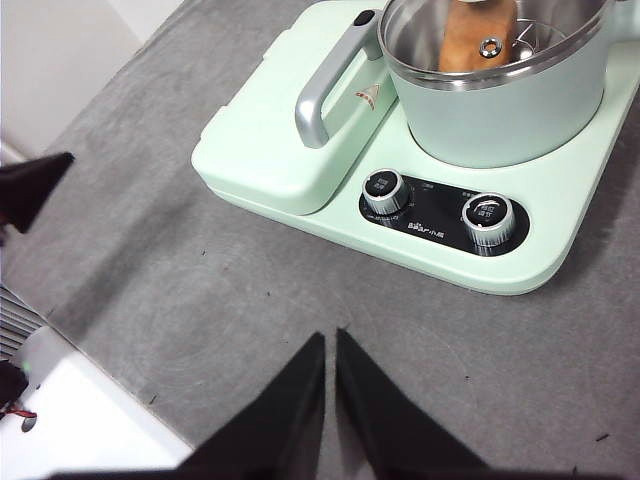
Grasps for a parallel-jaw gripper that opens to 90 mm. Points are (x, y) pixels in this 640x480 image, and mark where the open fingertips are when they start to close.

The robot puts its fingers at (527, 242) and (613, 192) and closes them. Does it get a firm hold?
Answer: No

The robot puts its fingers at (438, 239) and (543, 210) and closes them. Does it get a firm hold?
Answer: Yes

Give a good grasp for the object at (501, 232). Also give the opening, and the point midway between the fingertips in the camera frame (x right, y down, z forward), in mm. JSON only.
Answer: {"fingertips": [[450, 230], [530, 215]], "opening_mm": 54, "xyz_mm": [114, -11, 319]}

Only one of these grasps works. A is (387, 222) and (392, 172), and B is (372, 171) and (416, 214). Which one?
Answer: B

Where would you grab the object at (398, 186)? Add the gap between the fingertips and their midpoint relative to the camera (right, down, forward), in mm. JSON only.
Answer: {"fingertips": [[364, 218], [409, 176]], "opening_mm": 51, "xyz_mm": [48, -34, 367]}

